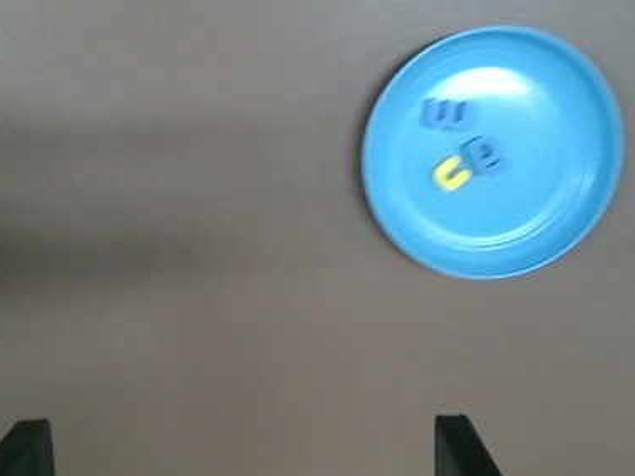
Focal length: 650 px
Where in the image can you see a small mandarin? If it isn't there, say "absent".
absent
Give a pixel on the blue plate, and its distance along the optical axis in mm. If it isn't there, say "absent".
column 538, row 205, 531 millimeters
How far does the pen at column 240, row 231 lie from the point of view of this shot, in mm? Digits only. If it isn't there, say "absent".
absent
